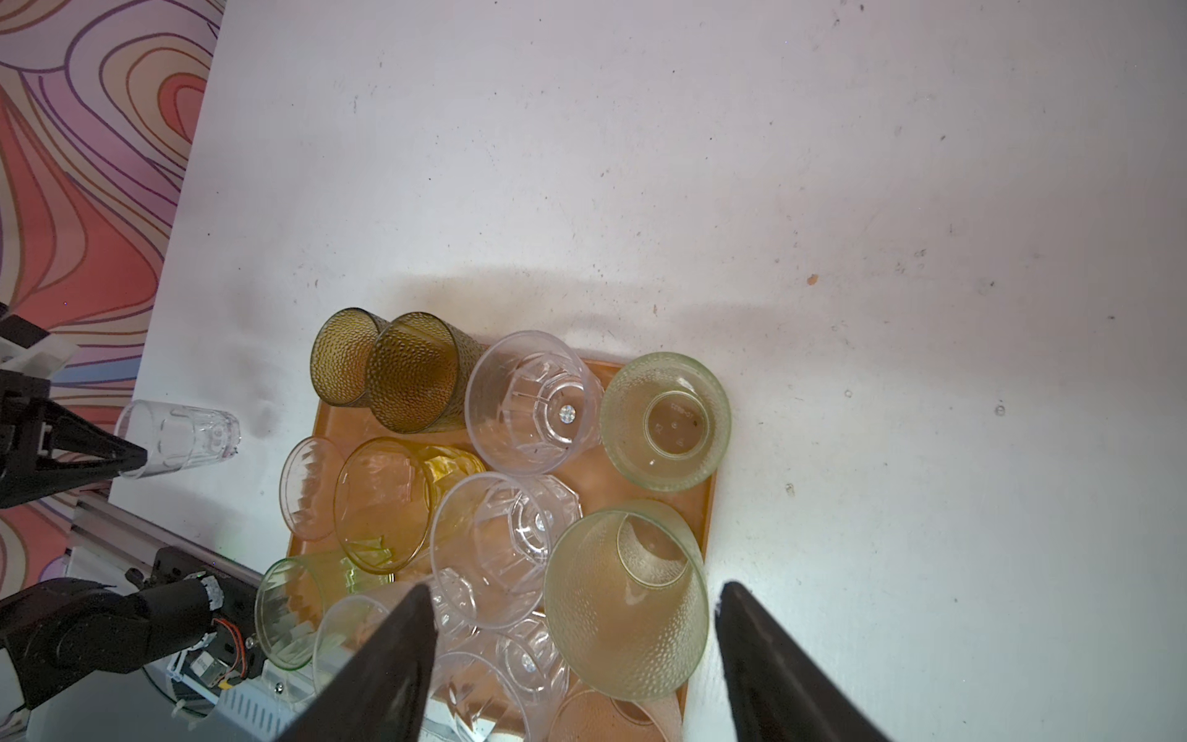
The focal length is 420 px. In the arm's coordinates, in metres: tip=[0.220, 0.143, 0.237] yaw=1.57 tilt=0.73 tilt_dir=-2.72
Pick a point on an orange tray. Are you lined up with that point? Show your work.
Orange tray: pixel (348, 426)
Spot straight below the gripper: (672, 501)
Error right in the picture: about -0.313 m
Error up in the picture: about 0.060 m
Picture right, in the arm's axes = (cos(yaw), sin(yaw)) = (cos(1.57), sin(1.57)) = (0.001, 1.000)
Picture up, in the arm's axes = (-sin(yaw), cos(yaw)) = (-1.000, 0.001)
Move = error right * picture right + error up * picture up = -0.313 * (0.001, 1.000) + 0.060 * (-1.000, 0.001) = (-0.060, -0.313) m
Goal = tip + move = (0.220, 0.143) + (-0.060, -0.313) = (0.160, -0.170) m
Distance to move = sqrt((-0.060)^2 + (-0.313)^2) = 0.319 m
Lined up (within 0.02 m)? 0.319 >= 0.02, so no
